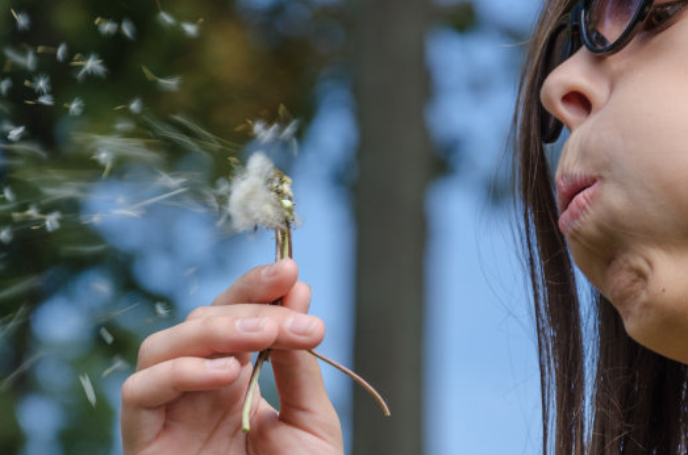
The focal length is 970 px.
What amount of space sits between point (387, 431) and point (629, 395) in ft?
5.31

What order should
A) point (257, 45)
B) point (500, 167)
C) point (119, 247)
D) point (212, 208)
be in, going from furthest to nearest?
point (257, 45), point (119, 247), point (500, 167), point (212, 208)

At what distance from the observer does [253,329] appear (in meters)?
1.50

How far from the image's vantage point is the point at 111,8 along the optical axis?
9.88 ft

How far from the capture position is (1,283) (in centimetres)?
212

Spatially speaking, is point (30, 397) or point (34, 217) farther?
point (30, 397)

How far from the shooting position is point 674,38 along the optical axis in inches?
56.3

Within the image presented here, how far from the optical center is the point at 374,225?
3.56m

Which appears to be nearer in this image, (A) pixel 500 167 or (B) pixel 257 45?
(A) pixel 500 167

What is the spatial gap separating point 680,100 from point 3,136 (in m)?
1.78

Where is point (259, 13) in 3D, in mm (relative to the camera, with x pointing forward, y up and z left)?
(3548, 784, 309)

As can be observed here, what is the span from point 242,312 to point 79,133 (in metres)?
1.12

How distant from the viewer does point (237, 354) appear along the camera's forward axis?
162cm

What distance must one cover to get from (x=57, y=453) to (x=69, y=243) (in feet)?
5.18

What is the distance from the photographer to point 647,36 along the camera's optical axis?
4.84 feet

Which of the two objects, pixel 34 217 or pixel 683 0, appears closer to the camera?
pixel 683 0

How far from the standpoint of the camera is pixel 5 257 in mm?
2104

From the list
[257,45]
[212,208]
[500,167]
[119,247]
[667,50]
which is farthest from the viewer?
[257,45]

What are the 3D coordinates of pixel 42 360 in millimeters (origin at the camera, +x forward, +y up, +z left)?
(3470, -479, 1081)

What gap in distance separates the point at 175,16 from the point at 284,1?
49 cm

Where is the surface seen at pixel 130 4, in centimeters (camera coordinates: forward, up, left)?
(300, 69, 66)

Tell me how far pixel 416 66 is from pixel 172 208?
2.09m

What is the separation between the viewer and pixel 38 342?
3282 mm
